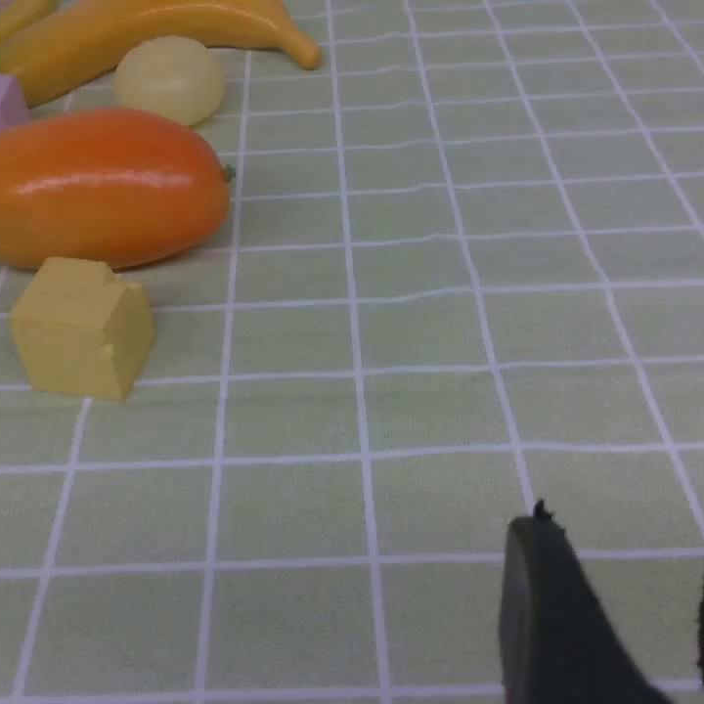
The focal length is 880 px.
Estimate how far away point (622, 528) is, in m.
0.268
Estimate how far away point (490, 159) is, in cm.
41.4
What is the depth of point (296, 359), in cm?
32.8
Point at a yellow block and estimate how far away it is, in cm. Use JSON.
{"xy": [82, 321], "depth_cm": 29.7}
